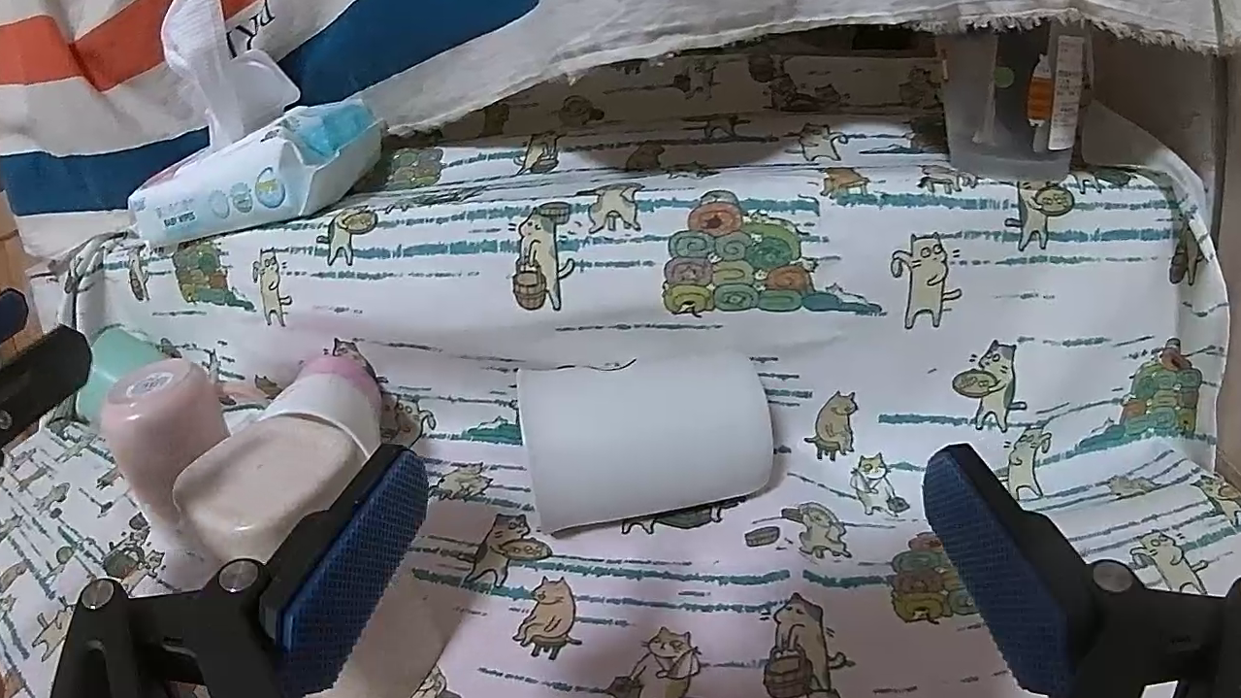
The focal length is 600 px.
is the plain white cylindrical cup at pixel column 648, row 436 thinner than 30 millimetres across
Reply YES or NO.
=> NO
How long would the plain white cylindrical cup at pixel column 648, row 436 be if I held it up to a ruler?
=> Approximately 108 millimetres
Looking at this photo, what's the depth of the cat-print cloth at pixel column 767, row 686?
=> Approximately 178 millimetres
